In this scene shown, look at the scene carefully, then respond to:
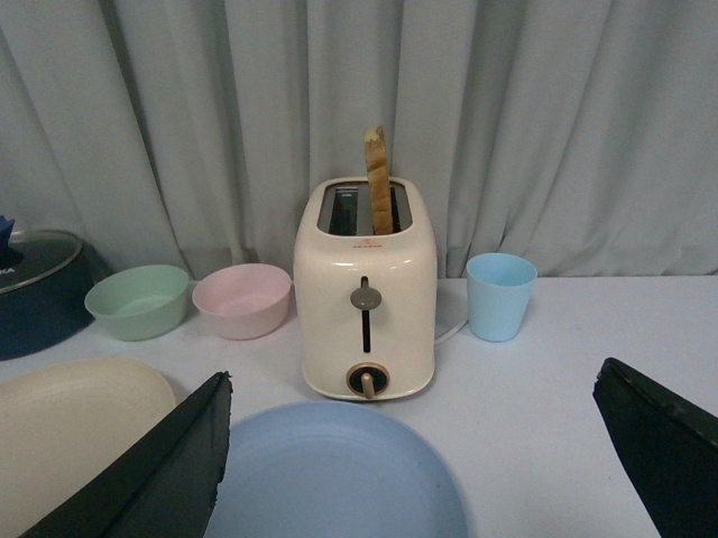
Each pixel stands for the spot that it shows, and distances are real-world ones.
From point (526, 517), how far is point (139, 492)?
0.341m

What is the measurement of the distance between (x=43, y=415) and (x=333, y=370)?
0.922ft

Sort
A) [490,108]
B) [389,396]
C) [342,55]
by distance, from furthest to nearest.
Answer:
[490,108]
[342,55]
[389,396]

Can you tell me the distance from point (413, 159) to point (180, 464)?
466 millimetres

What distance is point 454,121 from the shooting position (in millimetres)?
477

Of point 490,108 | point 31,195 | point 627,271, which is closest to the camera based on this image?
point 490,108

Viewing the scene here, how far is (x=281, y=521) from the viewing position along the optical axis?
0.327 meters

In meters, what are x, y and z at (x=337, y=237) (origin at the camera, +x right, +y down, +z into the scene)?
(-0.019, -0.032, 0.381)

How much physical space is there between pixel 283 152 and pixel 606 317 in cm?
43.2

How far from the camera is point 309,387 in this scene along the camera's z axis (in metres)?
0.452

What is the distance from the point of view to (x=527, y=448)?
38.3cm

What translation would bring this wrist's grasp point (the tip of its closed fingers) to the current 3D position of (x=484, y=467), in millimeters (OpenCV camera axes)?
(95, 138, 267)

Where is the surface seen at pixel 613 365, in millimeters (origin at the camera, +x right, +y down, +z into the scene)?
(52, 19, 90)

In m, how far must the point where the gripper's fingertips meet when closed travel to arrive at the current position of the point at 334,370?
0.309

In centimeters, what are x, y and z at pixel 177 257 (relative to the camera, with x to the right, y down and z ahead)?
(-24.2, -2.3, 59.4)

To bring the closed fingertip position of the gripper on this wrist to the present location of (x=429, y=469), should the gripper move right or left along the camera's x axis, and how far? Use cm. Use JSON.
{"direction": "right", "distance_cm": 4.6}

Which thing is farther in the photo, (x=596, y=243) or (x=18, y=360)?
(x=596, y=243)

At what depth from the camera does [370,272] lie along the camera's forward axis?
0.353m

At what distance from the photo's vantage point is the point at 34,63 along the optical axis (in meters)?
0.452

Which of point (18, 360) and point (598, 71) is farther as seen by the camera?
point (18, 360)

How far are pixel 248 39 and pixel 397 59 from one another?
0.151 m

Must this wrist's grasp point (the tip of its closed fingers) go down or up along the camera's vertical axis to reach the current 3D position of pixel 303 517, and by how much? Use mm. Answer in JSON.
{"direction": "down", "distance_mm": 158}

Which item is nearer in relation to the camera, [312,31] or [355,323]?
[355,323]

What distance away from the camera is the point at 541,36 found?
0.440 metres

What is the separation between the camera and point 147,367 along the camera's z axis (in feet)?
1.442

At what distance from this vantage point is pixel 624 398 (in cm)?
8.5

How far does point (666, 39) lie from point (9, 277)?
73.0 centimetres
